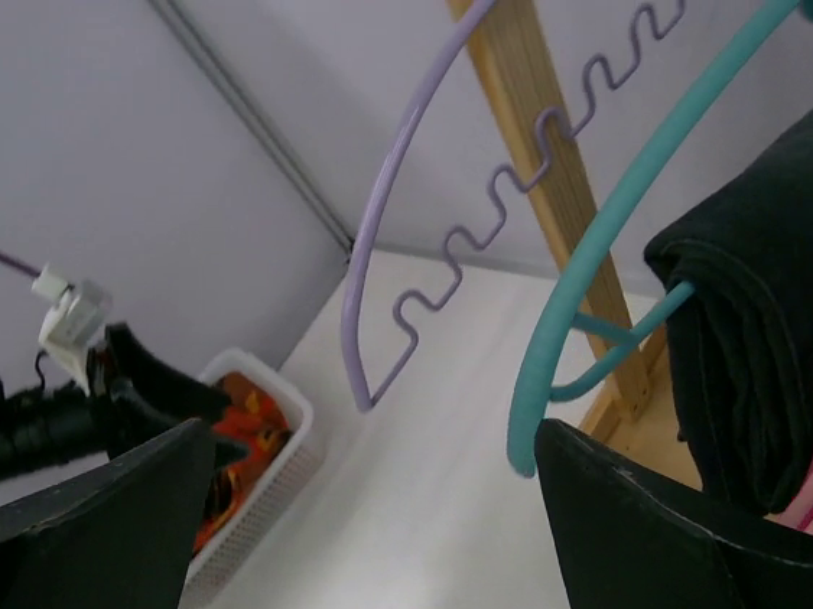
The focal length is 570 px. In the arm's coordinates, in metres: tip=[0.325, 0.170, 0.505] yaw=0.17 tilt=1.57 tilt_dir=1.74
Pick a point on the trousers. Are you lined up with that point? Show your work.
Trousers: at (770, 310)
Spot straight below the gripper: below the image
Error right in the image ≈ 0.129 m
Error up in the image ≈ 0.079 m
Image right, in the arm's axes = (cos(yaw), sin(yaw)) = (cos(0.17), sin(0.17)) = (0.986, 0.169)
Image up, in the arm's axes = (-sin(yaw), cos(yaw)) = (-0.169, 0.986)
Move = error right × image right + error up × image up = 0.129 × (0.986, 0.169) + 0.079 × (-0.169, 0.986) = (0.114, 0.100) m
Target = tip + move = (0.325, 0.170) + (0.114, 0.100) = (0.439, 0.270) m
Distance to move = √(0.114² + 0.100²) = 0.152 m
Lined up (within 0.02 m)? 0.152 ≥ 0.02, so no
